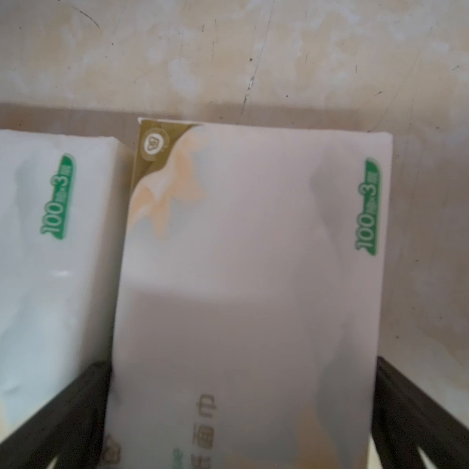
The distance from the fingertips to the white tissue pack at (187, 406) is 2.1 cm.
